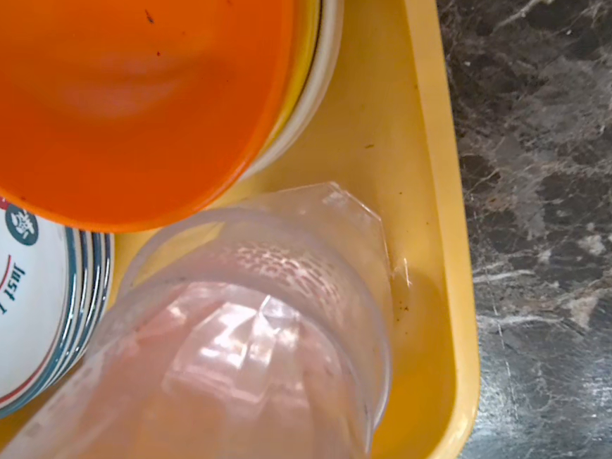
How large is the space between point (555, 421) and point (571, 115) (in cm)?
13.6

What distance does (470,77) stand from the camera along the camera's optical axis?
0.615 ft

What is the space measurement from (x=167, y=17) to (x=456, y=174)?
102 millimetres

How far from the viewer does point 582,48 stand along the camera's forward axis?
173mm

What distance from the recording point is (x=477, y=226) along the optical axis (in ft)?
0.659

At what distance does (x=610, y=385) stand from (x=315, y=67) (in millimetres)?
189

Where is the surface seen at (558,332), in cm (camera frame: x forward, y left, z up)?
(20.2, -11.7, -4.5)

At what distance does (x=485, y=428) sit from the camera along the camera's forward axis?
22.4cm

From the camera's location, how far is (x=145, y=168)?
5.51 inches

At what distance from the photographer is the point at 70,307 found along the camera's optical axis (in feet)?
0.697

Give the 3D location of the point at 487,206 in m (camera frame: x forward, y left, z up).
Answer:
(0.198, -0.080, 0.009)

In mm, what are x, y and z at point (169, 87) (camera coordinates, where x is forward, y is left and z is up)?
(156, 41, 41)

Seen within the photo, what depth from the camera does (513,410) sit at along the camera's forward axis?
218mm

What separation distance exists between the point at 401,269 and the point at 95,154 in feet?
0.419

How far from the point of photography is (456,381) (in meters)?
0.144

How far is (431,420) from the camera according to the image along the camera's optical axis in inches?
6.40

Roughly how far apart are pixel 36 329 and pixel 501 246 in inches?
8.26

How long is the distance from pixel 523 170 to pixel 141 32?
0.149 metres
